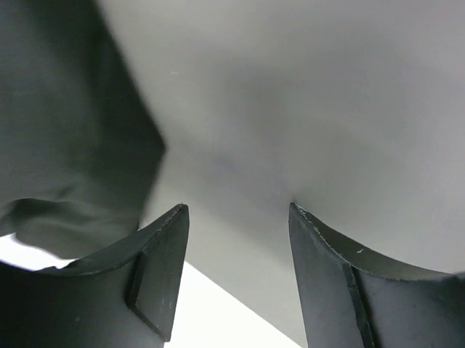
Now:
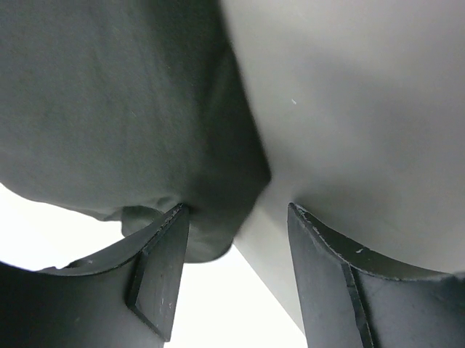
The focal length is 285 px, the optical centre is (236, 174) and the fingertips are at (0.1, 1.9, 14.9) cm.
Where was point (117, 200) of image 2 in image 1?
[12, 194]
